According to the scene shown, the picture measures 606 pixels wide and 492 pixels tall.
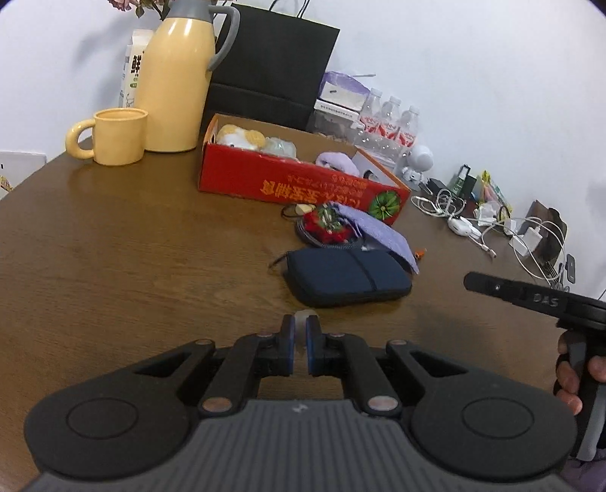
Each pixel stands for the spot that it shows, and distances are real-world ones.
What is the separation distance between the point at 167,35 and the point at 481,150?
95.1 centimetres

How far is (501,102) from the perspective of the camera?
676mm

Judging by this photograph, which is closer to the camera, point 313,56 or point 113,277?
point 113,277

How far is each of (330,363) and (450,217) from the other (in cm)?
63.6

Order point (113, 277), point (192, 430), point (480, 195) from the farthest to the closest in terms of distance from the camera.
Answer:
point (480, 195)
point (113, 277)
point (192, 430)

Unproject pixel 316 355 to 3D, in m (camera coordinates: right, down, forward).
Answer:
(0.005, 0.036, 0.095)

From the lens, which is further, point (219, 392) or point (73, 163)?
point (73, 163)

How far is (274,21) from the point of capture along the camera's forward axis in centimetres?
44.9

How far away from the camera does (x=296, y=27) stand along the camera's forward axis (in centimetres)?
46.1

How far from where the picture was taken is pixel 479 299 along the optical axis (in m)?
0.37

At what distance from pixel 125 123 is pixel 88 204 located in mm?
142

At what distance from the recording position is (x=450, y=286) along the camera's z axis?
36.8cm

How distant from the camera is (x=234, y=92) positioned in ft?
1.74

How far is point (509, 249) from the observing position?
0.65 metres

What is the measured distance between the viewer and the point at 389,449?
4.4cm

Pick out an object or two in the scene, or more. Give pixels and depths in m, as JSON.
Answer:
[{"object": "box", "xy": [288, 182], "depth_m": 0.377}, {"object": "pouch", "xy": [347, 276], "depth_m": 0.264}]

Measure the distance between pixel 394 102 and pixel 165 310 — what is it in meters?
0.74

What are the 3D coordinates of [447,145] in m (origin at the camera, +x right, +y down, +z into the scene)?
(0.459, -0.340, 0.764)
